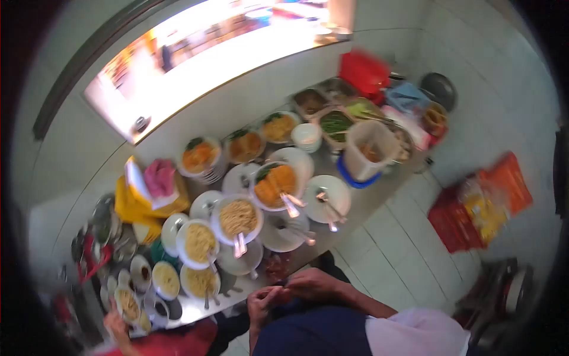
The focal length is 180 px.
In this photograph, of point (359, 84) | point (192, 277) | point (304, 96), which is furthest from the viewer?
point (304, 96)

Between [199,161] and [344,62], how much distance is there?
75.0 centimetres

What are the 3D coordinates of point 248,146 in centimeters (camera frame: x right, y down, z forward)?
(-16.9, -11.3, 75.6)

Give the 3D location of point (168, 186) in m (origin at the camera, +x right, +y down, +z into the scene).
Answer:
(-0.452, 0.052, 0.578)

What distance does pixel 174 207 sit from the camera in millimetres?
578

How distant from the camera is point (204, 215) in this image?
2.116 ft

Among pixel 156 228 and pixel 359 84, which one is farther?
pixel 359 84

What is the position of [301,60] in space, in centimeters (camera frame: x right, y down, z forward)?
(5.6, -51.6, 72.0)

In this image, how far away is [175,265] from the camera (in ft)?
1.808

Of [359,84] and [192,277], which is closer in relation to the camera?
[192,277]

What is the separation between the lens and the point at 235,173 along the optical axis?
0.695 metres

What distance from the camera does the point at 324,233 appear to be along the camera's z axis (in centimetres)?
60.3

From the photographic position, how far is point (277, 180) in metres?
0.601

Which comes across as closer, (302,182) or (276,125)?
(302,182)

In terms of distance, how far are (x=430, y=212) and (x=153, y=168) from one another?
2.019 meters

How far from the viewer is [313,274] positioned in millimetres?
373

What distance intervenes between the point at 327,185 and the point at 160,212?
62.8cm

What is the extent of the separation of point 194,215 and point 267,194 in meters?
0.314

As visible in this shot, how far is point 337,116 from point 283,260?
0.646 m

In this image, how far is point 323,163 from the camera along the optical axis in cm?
79.7

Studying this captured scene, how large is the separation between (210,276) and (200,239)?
0.151 metres

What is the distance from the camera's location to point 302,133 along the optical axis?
664 mm

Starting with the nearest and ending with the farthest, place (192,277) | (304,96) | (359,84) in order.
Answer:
1. (192,277)
2. (359,84)
3. (304,96)
